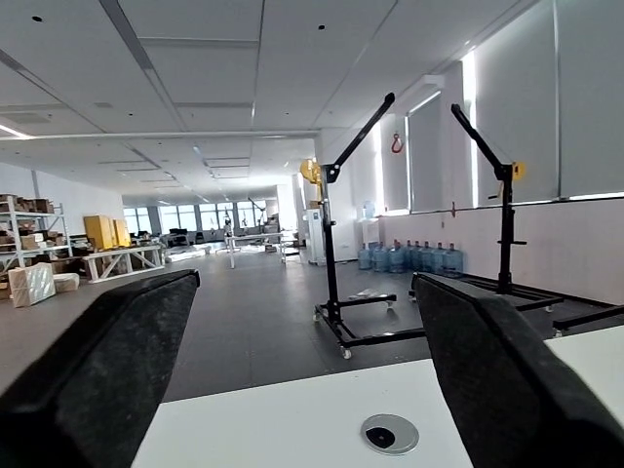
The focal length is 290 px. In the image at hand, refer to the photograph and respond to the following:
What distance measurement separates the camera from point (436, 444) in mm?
292

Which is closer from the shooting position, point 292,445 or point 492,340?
point 492,340

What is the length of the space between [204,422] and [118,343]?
0.355m

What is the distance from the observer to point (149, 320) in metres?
0.069

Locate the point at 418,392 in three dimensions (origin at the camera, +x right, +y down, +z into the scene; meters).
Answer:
(0.134, 0.174, 0.375)

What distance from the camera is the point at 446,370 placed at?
0.250 feet

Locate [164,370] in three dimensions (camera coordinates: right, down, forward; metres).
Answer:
(-0.037, 0.029, 0.075)

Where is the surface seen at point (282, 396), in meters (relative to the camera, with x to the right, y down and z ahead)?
(-0.040, 0.186, 0.389)

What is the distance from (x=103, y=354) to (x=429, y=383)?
0.414 m

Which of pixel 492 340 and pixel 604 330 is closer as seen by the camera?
pixel 492 340

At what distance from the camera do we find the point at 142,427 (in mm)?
67

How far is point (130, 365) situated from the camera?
0.062 meters

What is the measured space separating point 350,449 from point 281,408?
10.5 centimetres

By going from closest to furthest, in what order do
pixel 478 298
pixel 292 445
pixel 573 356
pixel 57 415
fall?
pixel 57 415
pixel 478 298
pixel 292 445
pixel 573 356

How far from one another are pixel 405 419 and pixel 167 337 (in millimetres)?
331

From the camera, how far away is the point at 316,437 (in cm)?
31.4

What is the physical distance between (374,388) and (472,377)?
359 mm

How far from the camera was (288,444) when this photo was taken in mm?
308

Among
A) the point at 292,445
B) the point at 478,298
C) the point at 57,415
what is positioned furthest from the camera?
the point at 292,445

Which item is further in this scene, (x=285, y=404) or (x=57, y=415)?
(x=285, y=404)

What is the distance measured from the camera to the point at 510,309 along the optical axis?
64 mm

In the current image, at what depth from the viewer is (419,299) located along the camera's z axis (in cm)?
9.3
